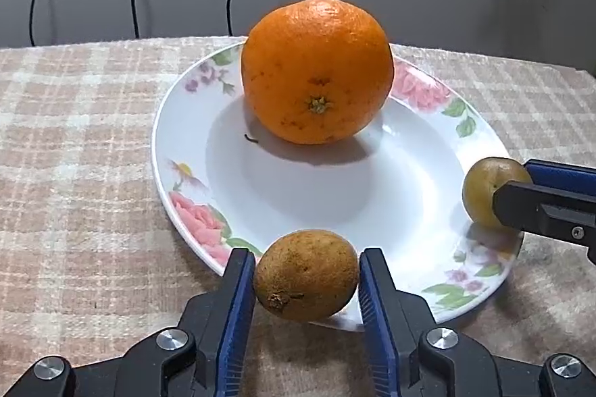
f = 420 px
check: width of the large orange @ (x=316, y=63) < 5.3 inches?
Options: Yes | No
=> Yes
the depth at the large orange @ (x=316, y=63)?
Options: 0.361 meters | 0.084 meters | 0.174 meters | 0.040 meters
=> 0.174 meters
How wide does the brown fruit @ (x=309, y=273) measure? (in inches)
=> 1.1 inches
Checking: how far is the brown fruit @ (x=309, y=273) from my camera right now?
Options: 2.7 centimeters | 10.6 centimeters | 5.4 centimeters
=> 10.6 centimeters
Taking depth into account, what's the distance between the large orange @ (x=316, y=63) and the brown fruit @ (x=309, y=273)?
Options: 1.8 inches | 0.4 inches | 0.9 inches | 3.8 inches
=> 3.8 inches
